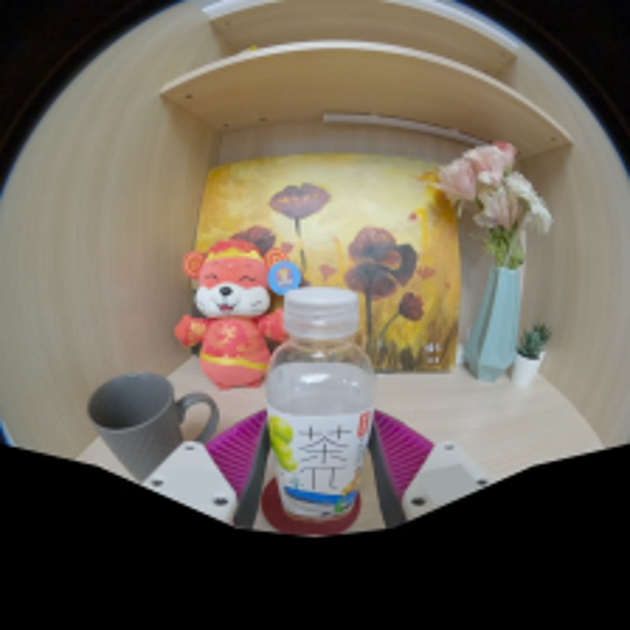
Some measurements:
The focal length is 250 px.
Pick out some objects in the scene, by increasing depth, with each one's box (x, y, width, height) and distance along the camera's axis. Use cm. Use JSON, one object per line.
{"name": "gray mug", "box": [87, 374, 132, 107], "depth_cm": 17.8}
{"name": "pink flower bouquet", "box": [436, 141, 115, 129], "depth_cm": 23.2}
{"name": "red plush toy", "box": [174, 239, 113, 149], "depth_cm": 31.7}
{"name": "blue vase", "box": [464, 267, 56, 115], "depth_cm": 32.9}
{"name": "yellow flower painting", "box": [194, 155, 267, 216], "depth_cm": 39.0}

